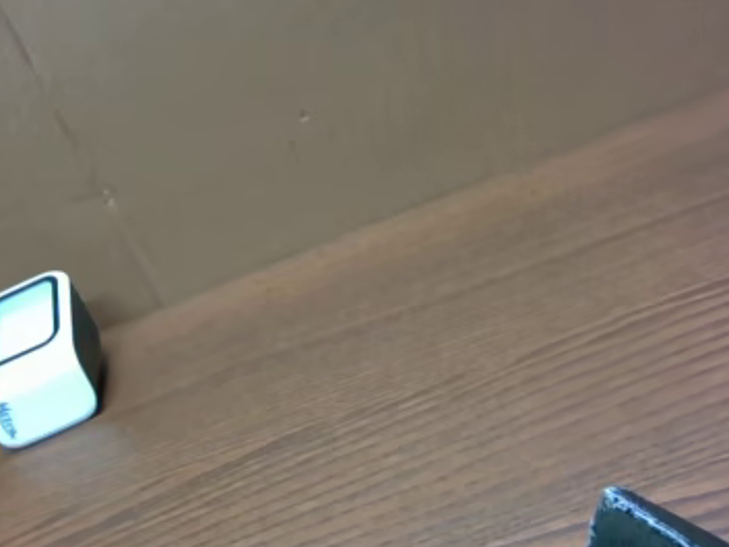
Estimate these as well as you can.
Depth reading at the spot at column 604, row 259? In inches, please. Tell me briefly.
Depth: 18.3 in.
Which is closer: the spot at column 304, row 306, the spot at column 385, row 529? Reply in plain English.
The spot at column 385, row 529, by the look of it.
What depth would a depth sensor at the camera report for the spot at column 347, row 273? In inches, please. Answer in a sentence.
That's 22.5 in.
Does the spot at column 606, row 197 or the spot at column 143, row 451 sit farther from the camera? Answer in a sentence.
The spot at column 606, row 197 is the farther one.
